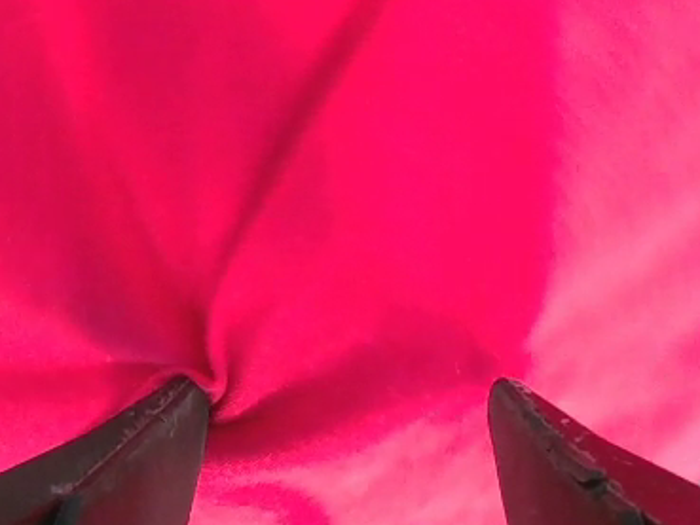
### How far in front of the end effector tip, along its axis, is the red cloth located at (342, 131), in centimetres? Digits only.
1.9

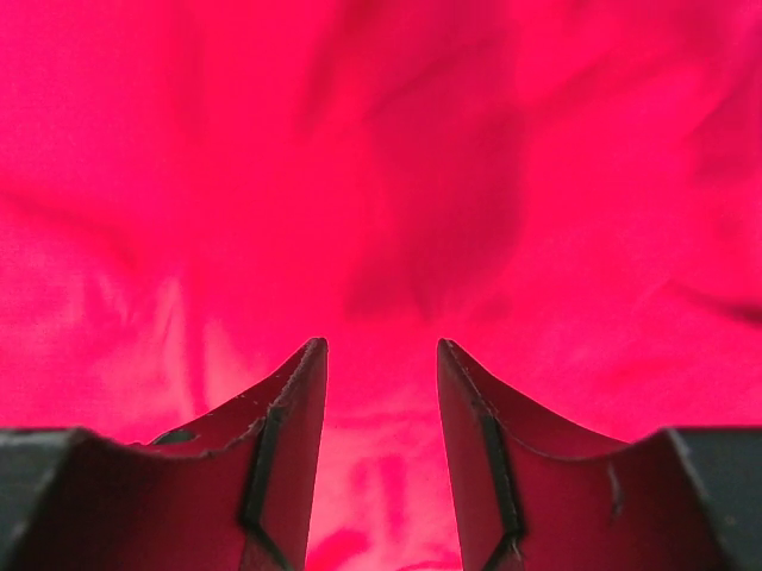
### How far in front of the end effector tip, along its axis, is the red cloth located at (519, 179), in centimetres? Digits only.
4.1

